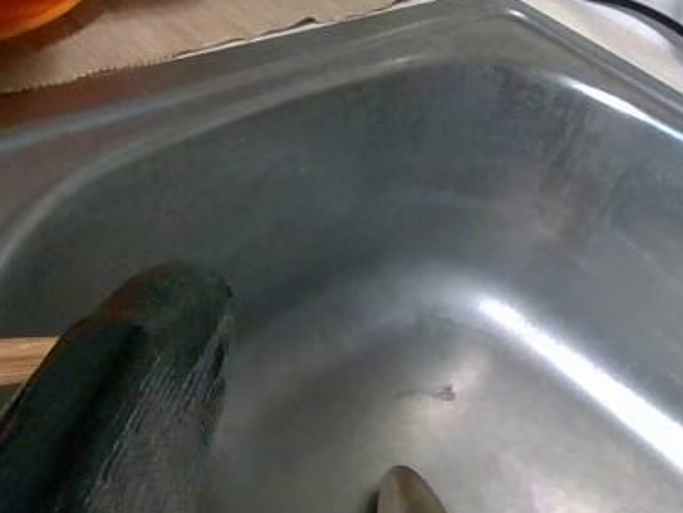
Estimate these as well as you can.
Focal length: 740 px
Range to the spot at pixel (152, 55)?
=> 30.0 cm
What is the Euclidean distance between the spot at pixel (387, 173) and the spot at pixel (574, 120)?
=> 10.9 cm
From the camera's point of view, how much farther is the spot at pixel (528, 169) than the spot at pixel (70, 383)?
=> 35.0 cm
Who is nearer to the camera, the spot at pixel (21, 103) or the spot at pixel (574, 120)?
=> The spot at pixel (21, 103)
please estimate depth for the spot at pixel (676, 8)
=> 44.8 cm
